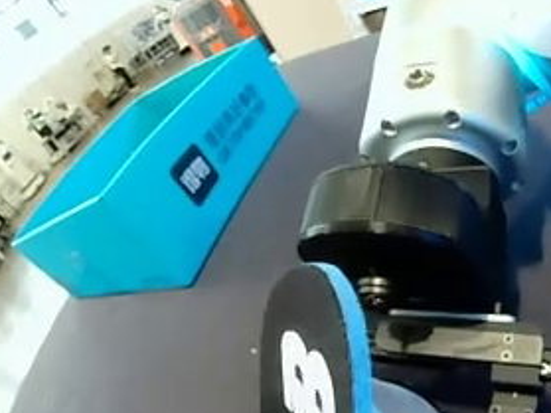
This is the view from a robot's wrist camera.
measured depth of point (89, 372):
0.432 m
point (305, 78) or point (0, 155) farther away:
Point (0, 155)
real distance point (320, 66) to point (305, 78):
0.049 m
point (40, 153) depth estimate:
6.992 m
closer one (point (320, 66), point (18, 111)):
Point (320, 66)
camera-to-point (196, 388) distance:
0.322 m
